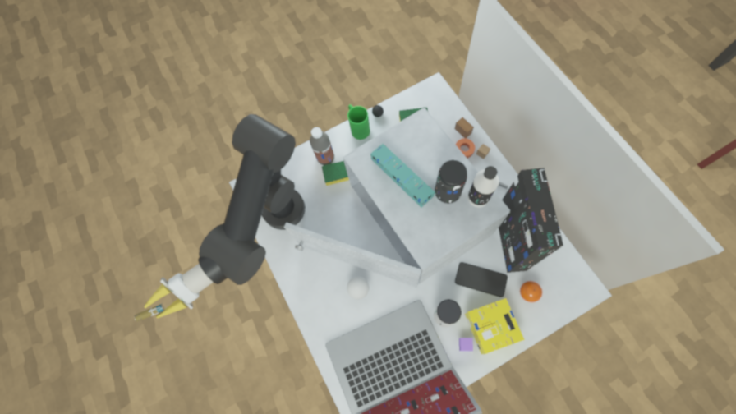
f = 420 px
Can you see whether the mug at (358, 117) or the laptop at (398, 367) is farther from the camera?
The mug.
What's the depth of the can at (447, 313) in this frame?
Around 3.7 feet.
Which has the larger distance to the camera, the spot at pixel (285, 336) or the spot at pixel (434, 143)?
The spot at pixel (285, 336).
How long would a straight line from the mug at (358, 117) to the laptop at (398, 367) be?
Around 2.7 feet.
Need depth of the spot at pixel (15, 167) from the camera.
Around 7.4 feet.
